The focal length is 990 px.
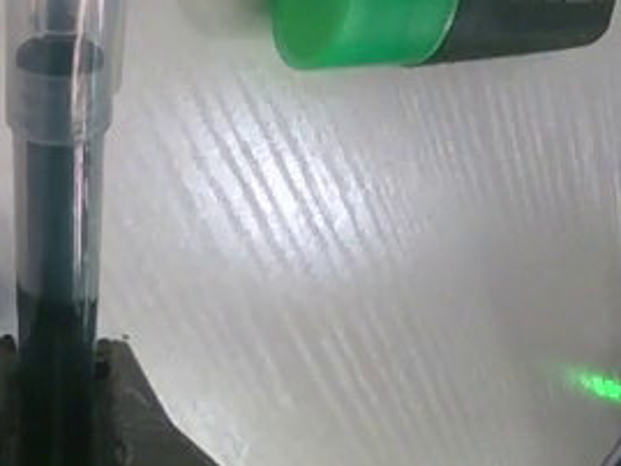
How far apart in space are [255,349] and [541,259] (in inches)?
4.37

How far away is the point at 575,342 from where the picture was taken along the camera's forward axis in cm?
31.7

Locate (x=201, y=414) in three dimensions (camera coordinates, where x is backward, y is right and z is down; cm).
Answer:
(-18.8, -2.1, 3.4)

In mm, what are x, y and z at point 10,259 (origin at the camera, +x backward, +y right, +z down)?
(-140, -44, 4)

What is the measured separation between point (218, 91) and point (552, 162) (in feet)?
0.411

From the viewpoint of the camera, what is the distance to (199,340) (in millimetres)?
180

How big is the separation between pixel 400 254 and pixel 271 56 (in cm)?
6.8

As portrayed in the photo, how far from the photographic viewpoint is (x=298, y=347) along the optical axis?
8.11 inches

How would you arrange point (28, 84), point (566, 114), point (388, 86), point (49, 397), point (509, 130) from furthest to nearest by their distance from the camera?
point (566, 114), point (509, 130), point (388, 86), point (49, 397), point (28, 84)

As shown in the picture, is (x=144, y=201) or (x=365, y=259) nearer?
(x=144, y=201)

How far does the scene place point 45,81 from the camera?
0.304 feet

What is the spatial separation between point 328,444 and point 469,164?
0.069 meters

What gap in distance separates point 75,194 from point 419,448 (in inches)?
7.04

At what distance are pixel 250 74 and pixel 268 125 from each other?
1.1 cm

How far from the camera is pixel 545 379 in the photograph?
308 mm

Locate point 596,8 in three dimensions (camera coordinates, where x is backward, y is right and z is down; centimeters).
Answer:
(-22.9, 5.8, -4.8)

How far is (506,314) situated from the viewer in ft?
0.902

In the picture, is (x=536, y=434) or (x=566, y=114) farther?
(x=536, y=434)

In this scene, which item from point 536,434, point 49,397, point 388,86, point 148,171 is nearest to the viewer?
point 49,397

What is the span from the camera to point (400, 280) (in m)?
0.227

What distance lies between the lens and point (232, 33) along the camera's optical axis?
162 millimetres

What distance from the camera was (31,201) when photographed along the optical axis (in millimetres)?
101

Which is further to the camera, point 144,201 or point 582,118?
point 582,118
